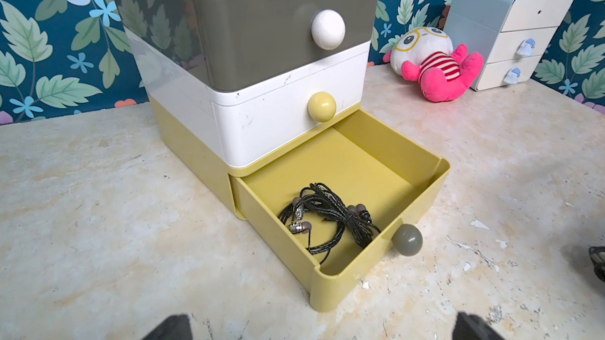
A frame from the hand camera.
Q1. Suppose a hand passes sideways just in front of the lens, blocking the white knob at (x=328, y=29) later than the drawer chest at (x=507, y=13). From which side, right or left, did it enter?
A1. right

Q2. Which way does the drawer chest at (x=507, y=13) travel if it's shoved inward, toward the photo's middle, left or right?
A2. left

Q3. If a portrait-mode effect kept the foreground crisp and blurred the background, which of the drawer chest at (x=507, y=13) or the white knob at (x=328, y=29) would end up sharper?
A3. the white knob

